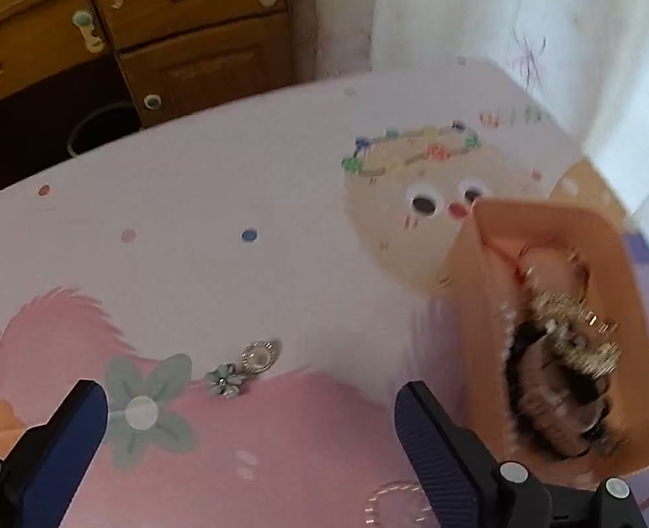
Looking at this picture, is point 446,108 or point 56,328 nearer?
point 56,328

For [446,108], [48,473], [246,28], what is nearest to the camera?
[48,473]

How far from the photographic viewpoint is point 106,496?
0.606 feet

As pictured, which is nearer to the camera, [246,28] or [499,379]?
[499,379]

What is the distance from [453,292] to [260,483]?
6.58 inches

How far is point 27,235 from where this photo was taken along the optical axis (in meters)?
0.27

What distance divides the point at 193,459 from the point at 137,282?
125 millimetres

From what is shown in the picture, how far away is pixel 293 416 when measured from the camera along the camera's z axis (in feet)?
0.72

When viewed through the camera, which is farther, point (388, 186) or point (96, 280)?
point (388, 186)

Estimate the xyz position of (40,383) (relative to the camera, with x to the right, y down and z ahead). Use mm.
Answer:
(-186, 80, 215)

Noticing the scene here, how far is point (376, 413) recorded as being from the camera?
0.728 ft

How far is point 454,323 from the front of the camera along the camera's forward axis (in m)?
0.25

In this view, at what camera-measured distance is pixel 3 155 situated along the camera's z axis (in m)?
0.85

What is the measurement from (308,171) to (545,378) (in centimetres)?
22.0

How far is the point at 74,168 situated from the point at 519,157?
400mm

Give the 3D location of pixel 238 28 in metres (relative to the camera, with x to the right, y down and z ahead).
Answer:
(-0.143, -0.450, 0.673)

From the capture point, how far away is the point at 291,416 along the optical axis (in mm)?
219

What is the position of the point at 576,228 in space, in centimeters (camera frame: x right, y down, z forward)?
(19.0, -2.7, 26.2)

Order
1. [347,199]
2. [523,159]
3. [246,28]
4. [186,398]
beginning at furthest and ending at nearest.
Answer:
[246,28] → [523,159] → [347,199] → [186,398]

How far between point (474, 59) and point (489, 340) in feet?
1.17

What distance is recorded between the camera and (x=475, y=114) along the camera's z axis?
1.171 ft

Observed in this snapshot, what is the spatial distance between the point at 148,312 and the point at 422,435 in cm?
20.4

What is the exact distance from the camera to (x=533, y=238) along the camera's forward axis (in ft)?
0.91
